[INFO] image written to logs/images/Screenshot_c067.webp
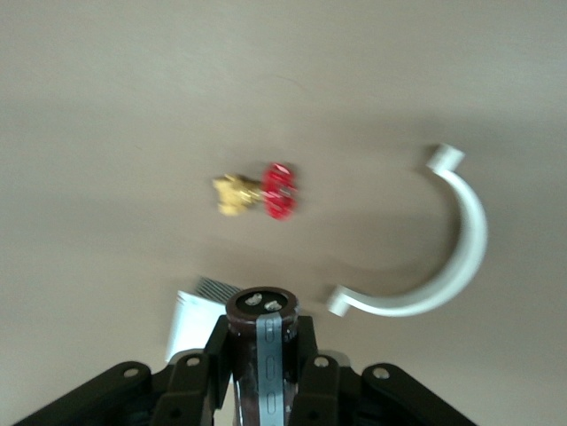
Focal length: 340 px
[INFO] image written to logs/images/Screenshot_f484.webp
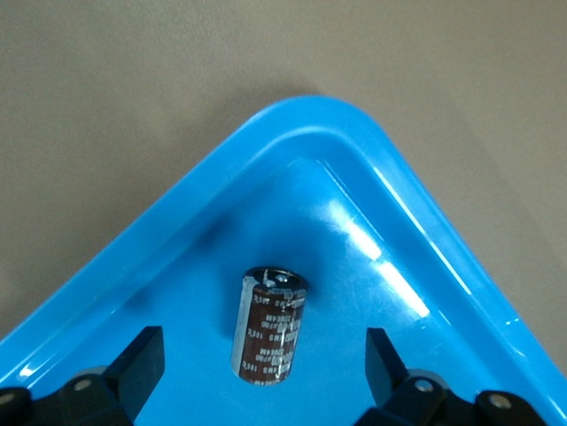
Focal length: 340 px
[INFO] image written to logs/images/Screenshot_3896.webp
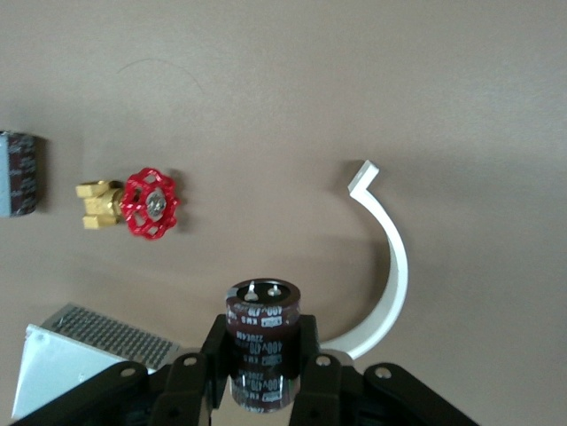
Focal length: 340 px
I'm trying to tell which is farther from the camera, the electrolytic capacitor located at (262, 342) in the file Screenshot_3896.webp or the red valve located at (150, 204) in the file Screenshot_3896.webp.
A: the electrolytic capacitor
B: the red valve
B: the red valve
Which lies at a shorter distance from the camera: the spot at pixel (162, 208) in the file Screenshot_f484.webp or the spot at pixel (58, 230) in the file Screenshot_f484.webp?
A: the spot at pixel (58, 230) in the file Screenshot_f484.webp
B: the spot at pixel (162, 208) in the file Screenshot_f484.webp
B: the spot at pixel (162, 208) in the file Screenshot_f484.webp
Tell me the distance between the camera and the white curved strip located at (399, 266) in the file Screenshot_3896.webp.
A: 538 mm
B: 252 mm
B: 252 mm
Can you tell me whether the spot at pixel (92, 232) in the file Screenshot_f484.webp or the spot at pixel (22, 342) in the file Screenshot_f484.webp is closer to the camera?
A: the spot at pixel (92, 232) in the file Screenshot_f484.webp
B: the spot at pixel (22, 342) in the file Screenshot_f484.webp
B: the spot at pixel (22, 342) in the file Screenshot_f484.webp
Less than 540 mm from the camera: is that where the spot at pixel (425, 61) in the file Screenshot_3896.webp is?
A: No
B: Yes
B: Yes
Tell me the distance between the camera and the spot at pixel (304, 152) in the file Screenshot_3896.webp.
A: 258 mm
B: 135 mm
A: 258 mm
